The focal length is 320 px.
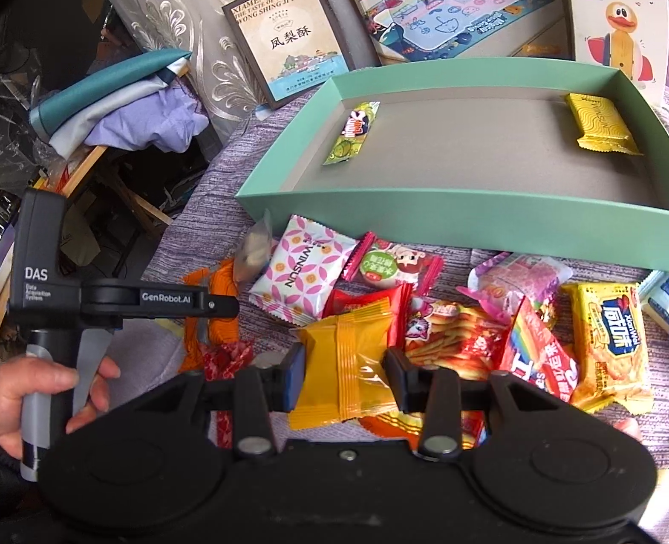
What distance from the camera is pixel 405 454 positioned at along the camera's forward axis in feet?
0.17

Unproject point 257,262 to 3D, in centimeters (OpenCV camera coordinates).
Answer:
(-6.5, -0.8, 26.3)

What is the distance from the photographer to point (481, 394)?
3.20 inches

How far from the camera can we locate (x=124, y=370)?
29.6 cm

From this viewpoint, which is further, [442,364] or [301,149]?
[301,149]

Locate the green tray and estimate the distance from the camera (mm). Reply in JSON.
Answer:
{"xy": [419, 199], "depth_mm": 192}

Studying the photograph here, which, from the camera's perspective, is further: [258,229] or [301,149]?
[301,149]

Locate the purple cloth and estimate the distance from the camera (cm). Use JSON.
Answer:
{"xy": [206, 215], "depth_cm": 38.9}

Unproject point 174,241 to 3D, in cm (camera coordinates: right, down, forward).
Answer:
(-22.6, -4.3, 40.7)

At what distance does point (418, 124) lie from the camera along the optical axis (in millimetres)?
317

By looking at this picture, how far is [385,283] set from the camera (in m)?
0.22

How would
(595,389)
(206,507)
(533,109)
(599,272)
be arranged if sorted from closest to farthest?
(206,507), (595,389), (599,272), (533,109)

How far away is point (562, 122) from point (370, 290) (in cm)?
27.1

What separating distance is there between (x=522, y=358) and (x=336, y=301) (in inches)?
5.12

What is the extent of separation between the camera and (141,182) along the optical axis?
1.06 metres

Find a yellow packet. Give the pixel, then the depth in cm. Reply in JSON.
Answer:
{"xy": [346, 356], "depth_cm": 13.5}

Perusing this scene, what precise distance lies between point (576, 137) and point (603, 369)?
0.23m

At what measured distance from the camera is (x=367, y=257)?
233 millimetres

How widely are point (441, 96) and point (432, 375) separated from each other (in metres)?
0.36

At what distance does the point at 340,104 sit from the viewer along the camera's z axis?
393mm
